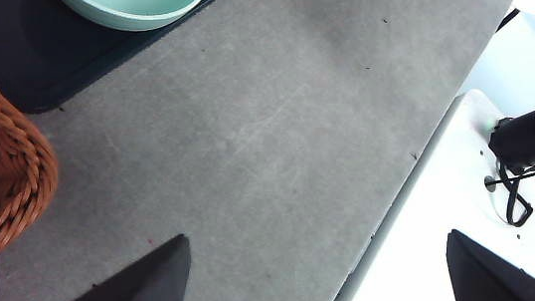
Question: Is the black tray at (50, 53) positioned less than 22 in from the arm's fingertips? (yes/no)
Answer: Yes

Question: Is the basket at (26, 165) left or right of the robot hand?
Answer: My answer: left.

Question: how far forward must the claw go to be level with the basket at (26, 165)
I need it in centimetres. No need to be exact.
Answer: Looks like 12 cm.

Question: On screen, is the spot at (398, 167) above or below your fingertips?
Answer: In the 2D image, the spot at (398, 167) is above the fingertips.

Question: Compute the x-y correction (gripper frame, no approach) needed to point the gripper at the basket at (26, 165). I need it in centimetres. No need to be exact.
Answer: It's 16 cm to the left and 3 cm down in the gripper's frame.

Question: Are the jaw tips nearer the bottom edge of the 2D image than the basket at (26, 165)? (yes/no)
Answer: Yes.

